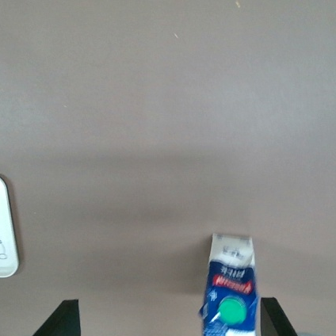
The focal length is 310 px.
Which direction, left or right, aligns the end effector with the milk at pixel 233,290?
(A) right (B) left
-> (A) right
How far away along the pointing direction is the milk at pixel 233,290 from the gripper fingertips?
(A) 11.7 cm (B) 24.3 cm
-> (B) 24.3 cm
